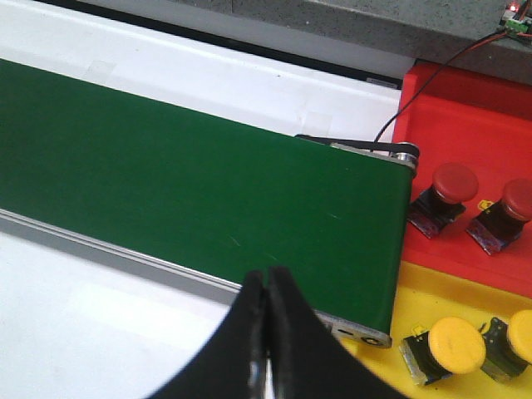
How far away from the fingertips is the red tray at column 470, row 118?
1. 102.1cm 2. 44.9cm 3. 67.7cm 4. 153.9cm
2.
For alignment with the yellow button at column 457, row 345, how should the TCP move across and up or down in its own frame?
1. right 12.8cm / down 12.6cm 2. right 12.8cm / up 12.6cm 3. left 12.8cm / down 12.6cm 4. left 12.8cm / up 12.6cm
1.
How far should the hand move laterally to line up with the yellow tray at column 431, row 295?
1. right 14.6cm 2. left 14.6cm
1.
Going 20cm along the direction the fingers point: short of the yellow button at column 457, row 345 still?
1. No 2. Yes
1.
